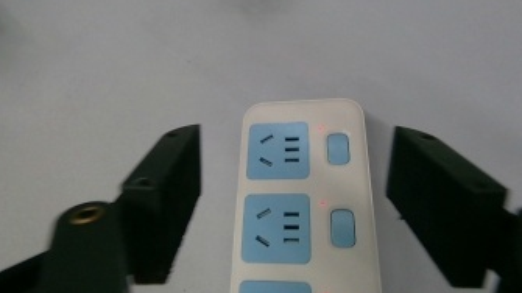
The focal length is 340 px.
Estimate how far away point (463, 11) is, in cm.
24.0
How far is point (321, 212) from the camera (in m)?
0.17
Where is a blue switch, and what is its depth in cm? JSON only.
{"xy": [343, 223], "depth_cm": 16.5}
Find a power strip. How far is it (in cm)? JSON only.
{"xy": [304, 257], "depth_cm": 16.1}
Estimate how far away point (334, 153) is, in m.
0.18
